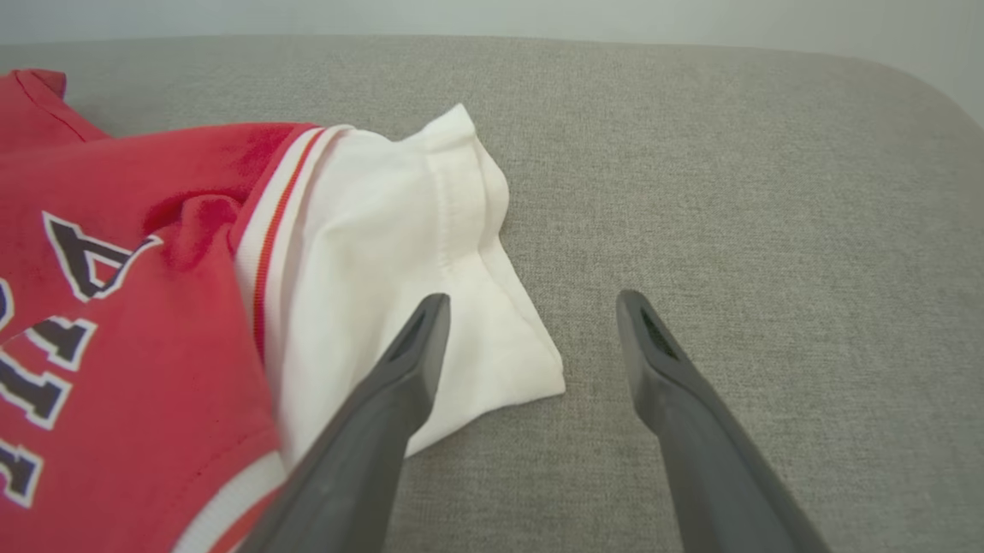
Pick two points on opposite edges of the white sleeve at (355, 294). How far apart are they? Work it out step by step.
Actual size ≈ 8.0 cm
Endpoints: (266, 310), (512, 266)
Size in pixels = √((512 - 266)² + (310 - 266)²) = 250 px
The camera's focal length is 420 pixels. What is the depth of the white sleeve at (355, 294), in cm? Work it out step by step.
Depth = focal length · actual size / size in pixels = 420 · 8.0 / 250 = 13.4 cm
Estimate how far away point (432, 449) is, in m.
0.125
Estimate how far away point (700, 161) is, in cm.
20.8
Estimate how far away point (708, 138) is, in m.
0.222
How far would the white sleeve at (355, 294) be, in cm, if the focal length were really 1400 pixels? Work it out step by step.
Depth = focal length · actual size / size in pixels = 1400 · 8.0 / 250 = 44.8 cm
